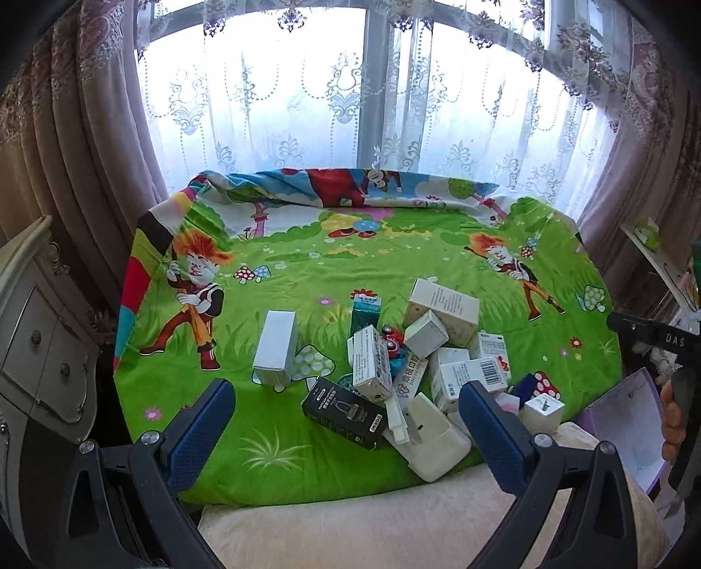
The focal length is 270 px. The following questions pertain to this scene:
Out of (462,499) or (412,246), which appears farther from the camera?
(412,246)

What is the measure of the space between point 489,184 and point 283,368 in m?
0.742

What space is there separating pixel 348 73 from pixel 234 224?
0.480 m

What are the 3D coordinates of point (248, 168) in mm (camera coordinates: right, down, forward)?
(-258, -357, 619)

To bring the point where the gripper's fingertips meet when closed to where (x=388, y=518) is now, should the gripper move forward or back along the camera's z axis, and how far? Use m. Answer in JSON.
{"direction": "forward", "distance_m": 0.037}

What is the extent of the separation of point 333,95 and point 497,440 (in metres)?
0.750

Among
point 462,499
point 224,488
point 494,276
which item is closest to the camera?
point 462,499

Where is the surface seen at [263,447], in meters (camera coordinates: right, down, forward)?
(-0.089, 0.155, 0.251)

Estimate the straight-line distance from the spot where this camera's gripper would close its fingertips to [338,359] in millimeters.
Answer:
201

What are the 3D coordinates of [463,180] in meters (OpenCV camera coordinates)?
(0.330, -0.345, 0.653)

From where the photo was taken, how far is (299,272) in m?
0.436

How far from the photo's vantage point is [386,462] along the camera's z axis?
246 mm

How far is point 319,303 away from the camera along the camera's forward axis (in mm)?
394

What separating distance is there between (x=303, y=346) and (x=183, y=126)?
0.651 meters

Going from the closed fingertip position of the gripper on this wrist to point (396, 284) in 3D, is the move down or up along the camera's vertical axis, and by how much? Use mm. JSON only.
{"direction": "up", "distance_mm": 64}

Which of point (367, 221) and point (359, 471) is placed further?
point (367, 221)

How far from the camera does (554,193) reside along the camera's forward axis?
71.7 centimetres

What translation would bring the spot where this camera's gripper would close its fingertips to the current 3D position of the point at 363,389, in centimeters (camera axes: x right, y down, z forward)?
(1.6, 4.3, 10.5)

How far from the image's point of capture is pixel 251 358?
1.061 feet

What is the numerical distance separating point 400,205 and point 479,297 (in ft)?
1.012

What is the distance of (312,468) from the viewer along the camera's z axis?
0.239 metres

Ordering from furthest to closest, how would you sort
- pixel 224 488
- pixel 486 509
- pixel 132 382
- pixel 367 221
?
pixel 367 221
pixel 132 382
pixel 224 488
pixel 486 509

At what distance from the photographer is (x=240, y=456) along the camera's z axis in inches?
9.37

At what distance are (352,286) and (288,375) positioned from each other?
0.186 meters

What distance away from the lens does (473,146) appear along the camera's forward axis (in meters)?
0.625

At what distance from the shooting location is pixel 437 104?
54.9 centimetres
